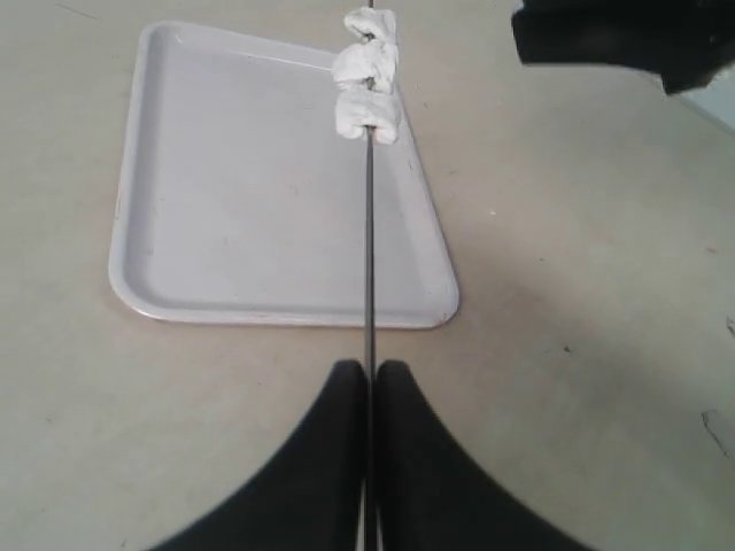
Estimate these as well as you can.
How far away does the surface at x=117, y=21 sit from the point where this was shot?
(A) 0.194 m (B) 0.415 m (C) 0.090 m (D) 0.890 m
(B) 0.415 m
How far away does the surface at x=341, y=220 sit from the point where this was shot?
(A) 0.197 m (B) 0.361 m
(B) 0.361 m
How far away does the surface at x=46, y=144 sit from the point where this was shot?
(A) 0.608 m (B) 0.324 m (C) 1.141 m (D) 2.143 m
(B) 0.324 m
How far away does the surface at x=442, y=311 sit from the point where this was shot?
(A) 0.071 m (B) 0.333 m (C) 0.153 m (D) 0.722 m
(B) 0.333 m
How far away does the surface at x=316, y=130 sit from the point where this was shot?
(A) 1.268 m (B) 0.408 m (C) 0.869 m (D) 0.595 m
(B) 0.408 m
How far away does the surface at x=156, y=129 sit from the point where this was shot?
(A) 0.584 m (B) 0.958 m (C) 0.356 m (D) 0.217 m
(C) 0.356 m
